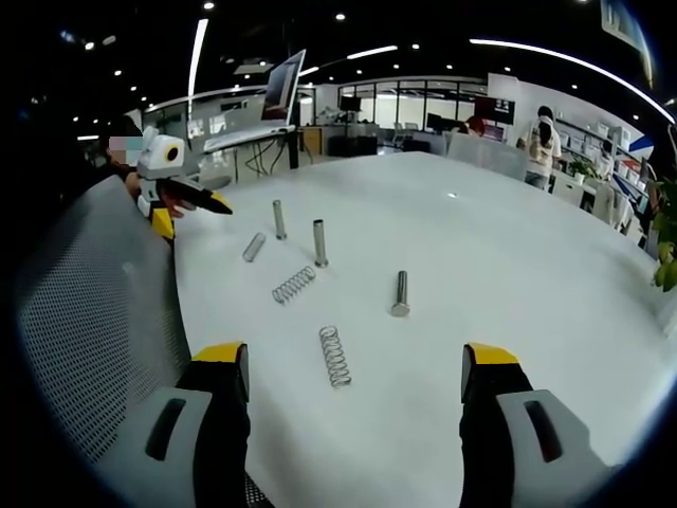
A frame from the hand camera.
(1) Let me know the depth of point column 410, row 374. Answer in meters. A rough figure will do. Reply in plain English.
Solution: The distance from the camera to point column 410, row 374 is 0.15 meters.
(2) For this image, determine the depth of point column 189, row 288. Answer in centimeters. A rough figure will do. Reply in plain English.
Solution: From the viewpoint of this photo, point column 189, row 288 is 23 centimeters away.
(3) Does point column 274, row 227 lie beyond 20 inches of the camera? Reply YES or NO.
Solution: NO
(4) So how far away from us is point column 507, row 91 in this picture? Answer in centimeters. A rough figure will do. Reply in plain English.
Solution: The distance from the camera to point column 507, row 91 is 271 centimeters.
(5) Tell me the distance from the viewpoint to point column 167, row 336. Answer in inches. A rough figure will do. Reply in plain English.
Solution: In this image, the depth of point column 167, row 336 is roughly 6 inches.
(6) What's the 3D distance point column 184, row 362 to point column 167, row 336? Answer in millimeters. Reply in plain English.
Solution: The actual distance between point column 184, row 362 and point column 167, row 336 is close to 40 millimeters.
